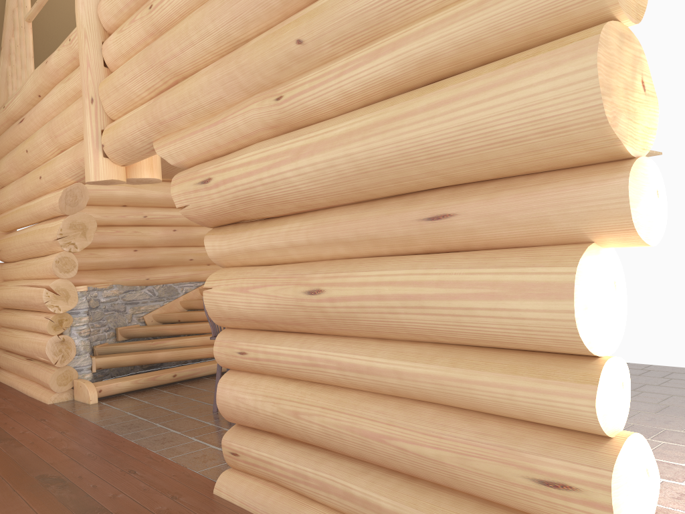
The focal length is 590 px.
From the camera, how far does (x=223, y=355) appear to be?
169 inches

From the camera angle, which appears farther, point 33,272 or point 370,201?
point 33,272

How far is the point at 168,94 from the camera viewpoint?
486 cm

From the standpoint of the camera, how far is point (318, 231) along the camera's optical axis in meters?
3.56

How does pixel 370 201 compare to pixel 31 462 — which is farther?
pixel 31 462

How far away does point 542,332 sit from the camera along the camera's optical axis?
2363 millimetres

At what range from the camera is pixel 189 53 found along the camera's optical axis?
15.1ft

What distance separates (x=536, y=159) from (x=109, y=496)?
3.83 m

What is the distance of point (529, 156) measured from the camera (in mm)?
2452

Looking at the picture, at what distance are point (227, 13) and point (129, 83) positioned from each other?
179 cm

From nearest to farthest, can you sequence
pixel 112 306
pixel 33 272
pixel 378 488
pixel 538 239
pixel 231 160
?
pixel 538 239
pixel 378 488
pixel 231 160
pixel 33 272
pixel 112 306

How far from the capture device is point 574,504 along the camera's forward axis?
2266mm

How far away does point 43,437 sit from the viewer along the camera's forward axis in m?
6.11

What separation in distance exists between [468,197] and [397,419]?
3.85 feet

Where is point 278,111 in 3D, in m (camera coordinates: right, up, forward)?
(-0.40, 0.92, 3.74)

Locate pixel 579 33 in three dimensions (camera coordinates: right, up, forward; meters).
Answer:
(0.90, 0.84, 2.25)

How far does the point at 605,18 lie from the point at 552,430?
165 cm

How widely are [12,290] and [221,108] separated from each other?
6191 millimetres

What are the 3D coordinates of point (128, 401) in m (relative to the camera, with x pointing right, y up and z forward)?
(-2.75, -1.85, 7.62)

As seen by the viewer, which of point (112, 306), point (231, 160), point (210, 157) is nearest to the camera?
point (231, 160)

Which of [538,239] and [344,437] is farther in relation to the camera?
[344,437]

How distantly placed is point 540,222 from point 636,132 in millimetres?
494

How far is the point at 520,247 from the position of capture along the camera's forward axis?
263cm
